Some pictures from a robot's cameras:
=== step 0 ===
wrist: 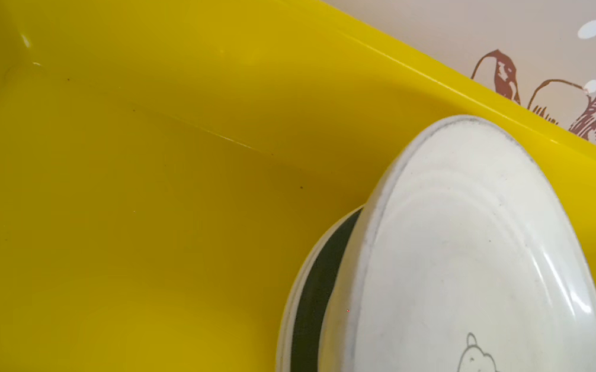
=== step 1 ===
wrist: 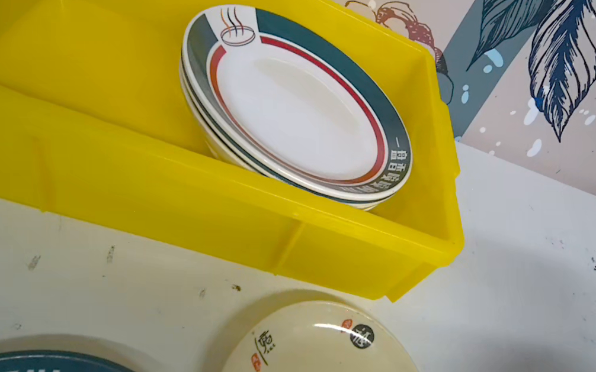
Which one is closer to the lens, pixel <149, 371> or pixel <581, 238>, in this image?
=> Pixel <149, 371>.
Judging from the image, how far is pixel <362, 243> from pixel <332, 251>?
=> 2.3cm.
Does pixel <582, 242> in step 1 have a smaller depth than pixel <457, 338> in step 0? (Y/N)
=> N.
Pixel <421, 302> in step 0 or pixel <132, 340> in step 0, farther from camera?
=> Pixel <132, 340> in step 0.
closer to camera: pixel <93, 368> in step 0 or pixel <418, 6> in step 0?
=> Pixel <93, 368> in step 0.
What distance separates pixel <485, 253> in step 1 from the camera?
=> 40.3cm.
